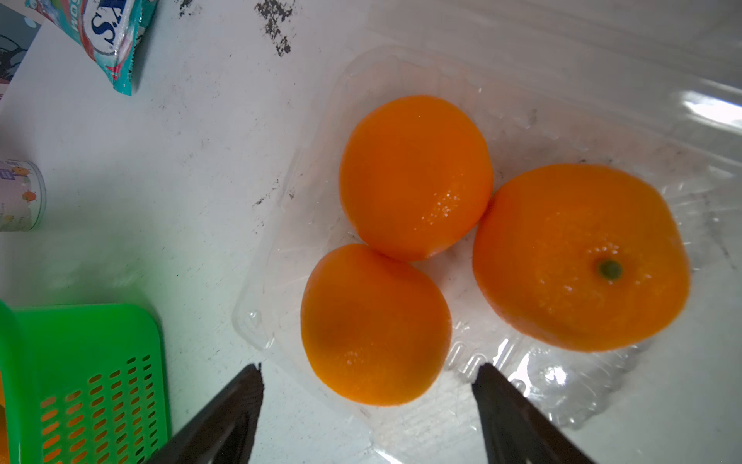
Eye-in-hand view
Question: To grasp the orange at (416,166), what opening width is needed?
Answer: 69 mm

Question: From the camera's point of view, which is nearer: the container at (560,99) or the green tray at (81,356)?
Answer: the container

